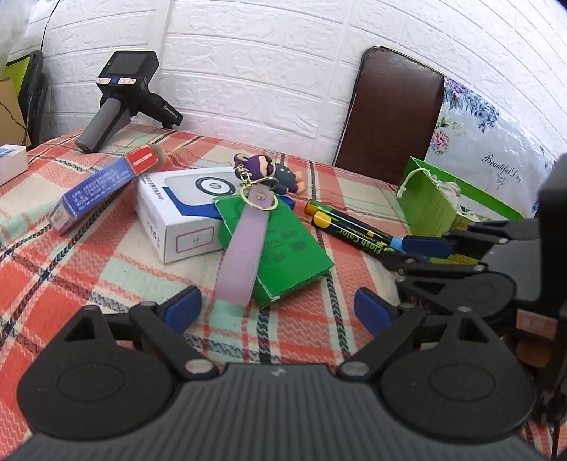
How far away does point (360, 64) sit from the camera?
39.5 cm

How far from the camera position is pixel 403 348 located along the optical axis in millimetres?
68

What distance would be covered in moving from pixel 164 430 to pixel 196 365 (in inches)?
0.90

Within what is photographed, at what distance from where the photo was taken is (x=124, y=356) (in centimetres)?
5.8

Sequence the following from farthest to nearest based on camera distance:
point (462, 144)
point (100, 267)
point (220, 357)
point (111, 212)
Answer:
point (462, 144), point (111, 212), point (100, 267), point (220, 357)

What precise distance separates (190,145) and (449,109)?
48.0 cm

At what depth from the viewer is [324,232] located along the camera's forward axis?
0.257 metres

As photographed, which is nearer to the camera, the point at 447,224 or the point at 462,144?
the point at 447,224

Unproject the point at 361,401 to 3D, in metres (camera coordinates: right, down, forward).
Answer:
(0.019, 0.039, 0.048)

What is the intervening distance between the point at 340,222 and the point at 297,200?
0.069 metres

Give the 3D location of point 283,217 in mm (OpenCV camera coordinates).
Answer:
(5, -8, 198)

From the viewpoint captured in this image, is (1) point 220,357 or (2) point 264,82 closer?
(1) point 220,357

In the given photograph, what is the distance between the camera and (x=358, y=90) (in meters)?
0.412

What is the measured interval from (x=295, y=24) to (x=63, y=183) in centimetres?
43.6

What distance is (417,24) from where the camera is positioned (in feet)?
1.106

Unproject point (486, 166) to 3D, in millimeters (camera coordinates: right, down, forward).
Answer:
(473, -140, 444)

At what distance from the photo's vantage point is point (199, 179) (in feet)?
0.684

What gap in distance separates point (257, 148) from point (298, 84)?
0.461 feet

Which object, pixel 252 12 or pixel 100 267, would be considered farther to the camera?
pixel 252 12

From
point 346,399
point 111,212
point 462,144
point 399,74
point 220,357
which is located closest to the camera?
point 346,399

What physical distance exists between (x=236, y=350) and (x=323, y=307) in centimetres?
7.0

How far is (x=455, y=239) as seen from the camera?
180 millimetres

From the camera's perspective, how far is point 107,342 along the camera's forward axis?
62mm
